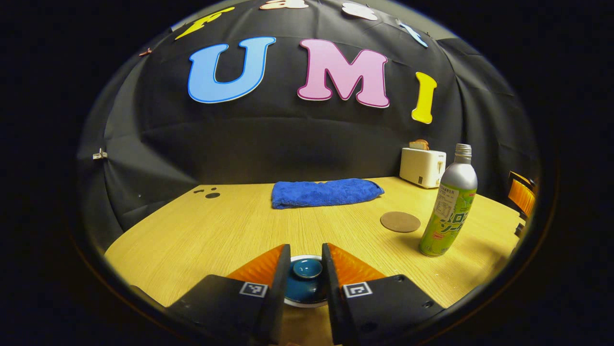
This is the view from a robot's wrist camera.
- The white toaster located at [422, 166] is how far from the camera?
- 45.8 centimetres.
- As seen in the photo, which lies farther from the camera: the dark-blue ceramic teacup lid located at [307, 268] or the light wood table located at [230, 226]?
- The light wood table.
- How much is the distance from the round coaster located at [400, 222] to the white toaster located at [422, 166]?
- 34.0 centimetres.
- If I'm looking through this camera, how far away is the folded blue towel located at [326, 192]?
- 42.7 centimetres.
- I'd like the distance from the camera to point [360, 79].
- 42.4 centimetres.
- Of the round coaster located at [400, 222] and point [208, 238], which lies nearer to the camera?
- Point [208, 238].
